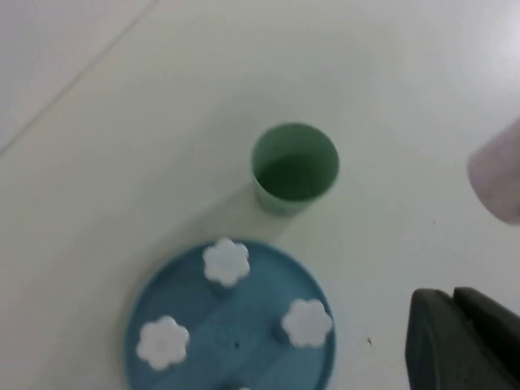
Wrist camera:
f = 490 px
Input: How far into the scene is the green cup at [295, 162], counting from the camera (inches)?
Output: It's about 19.0 inches away.
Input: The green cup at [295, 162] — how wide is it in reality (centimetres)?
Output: About 8.0 centimetres.
